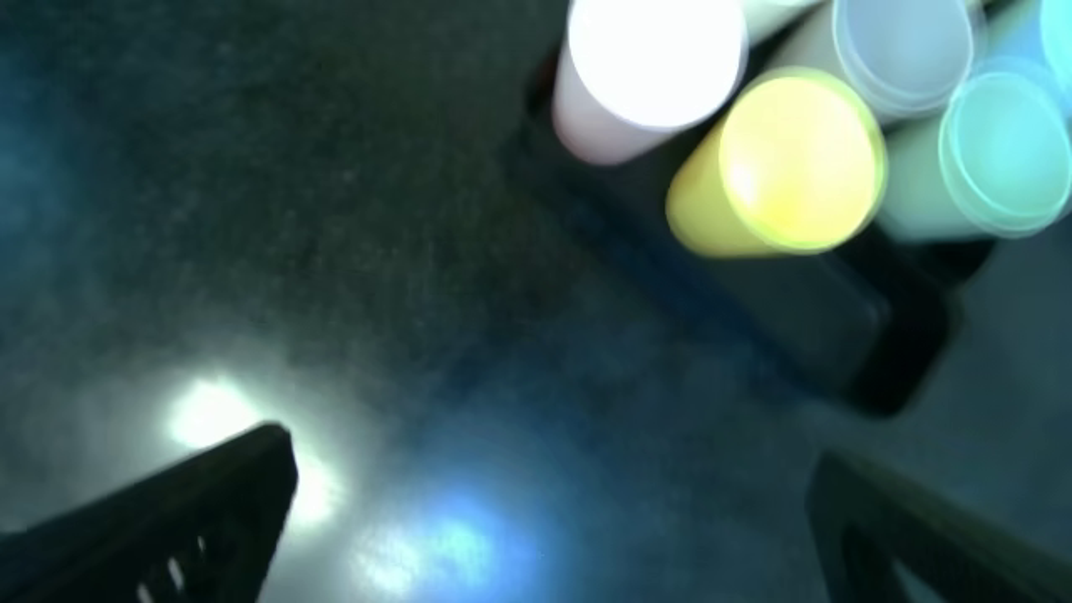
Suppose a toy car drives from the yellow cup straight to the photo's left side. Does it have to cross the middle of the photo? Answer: yes
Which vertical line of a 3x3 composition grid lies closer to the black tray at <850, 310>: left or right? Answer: right
